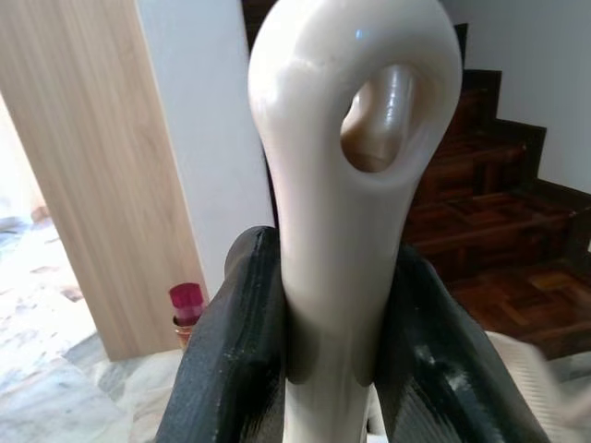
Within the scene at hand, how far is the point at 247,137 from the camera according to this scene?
0.619 metres

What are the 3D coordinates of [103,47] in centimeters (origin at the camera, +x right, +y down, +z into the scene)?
(-46.1, -40.8, 89.1)

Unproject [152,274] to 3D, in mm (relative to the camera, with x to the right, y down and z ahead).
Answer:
(-434, 167, 1121)

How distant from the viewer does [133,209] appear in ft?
3.415

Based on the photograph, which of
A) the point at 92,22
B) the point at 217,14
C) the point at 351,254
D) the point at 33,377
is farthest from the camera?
the point at 33,377

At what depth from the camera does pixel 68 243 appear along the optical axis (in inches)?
41.14

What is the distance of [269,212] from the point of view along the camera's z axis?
0.671m

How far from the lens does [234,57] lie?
0.570 meters

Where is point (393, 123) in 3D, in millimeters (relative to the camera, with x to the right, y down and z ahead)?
(16, -16, 61)

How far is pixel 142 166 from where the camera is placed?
1.004m

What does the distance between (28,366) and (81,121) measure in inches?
34.03

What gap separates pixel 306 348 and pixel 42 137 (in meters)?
1.103

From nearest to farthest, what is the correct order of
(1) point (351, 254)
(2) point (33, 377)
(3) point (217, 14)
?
1. (1) point (351, 254)
2. (3) point (217, 14)
3. (2) point (33, 377)

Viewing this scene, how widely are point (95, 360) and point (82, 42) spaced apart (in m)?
0.957

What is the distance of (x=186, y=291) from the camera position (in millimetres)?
1008

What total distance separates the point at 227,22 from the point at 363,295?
0.583 m

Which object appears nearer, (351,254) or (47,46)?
(351,254)

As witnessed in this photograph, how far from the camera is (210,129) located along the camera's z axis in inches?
23.82

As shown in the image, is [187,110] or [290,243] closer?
[290,243]

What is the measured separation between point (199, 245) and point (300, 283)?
2.085 ft

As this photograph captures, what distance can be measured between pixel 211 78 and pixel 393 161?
1.886 feet

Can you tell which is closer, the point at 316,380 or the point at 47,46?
the point at 316,380

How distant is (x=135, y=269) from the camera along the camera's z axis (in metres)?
1.107
